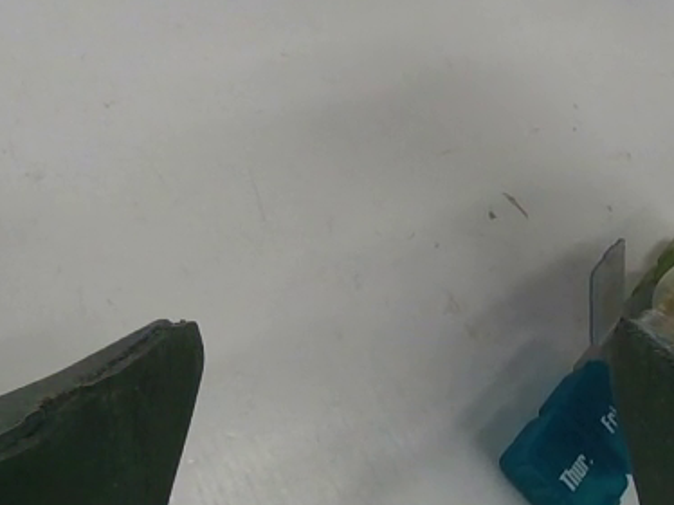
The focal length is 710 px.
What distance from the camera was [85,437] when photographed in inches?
4.05

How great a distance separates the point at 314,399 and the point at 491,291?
0.308 ft

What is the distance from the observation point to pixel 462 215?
1.021 ft

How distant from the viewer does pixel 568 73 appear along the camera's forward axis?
0.38 m

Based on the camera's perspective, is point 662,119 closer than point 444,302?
No

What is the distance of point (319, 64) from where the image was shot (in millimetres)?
325

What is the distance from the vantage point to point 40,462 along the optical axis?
0.299 feet

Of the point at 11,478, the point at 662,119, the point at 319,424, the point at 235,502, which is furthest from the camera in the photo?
the point at 662,119

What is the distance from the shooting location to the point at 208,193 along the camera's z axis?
27.5 centimetres

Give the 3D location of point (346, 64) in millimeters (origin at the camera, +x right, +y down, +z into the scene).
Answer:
(5, -88, 330)

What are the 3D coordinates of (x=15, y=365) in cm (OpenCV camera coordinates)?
(-9.8, 3.5, 22.6)

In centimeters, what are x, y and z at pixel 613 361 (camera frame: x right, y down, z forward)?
(5.7, 2.3, 14.2)

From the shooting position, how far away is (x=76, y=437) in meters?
0.10

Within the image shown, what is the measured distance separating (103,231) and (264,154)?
7.2 cm

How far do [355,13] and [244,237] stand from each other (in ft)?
0.47

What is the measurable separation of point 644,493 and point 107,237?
195 mm

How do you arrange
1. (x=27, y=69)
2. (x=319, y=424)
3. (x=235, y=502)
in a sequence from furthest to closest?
1. (x=27, y=69)
2. (x=319, y=424)
3. (x=235, y=502)

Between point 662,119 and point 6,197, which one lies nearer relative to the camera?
point 6,197

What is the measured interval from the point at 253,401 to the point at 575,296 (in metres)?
0.15

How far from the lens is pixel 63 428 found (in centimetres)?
9.7

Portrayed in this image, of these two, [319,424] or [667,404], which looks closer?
[667,404]

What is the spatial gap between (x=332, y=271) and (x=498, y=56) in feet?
0.55

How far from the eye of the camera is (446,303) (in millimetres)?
287
